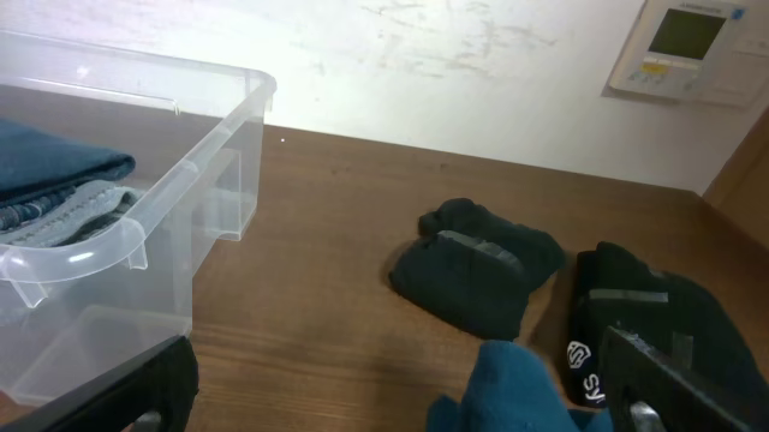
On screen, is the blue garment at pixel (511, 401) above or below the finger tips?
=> The blue garment at pixel (511, 401) appears below the finger tips in the picture.
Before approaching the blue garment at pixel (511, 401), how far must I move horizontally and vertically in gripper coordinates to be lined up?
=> The gripper should go 5 centimeters right and 6 centimeters down.
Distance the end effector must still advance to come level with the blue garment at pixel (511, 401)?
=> About 4 centimeters, forward only.
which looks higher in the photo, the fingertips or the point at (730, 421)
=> The fingertips are higher in the photo.
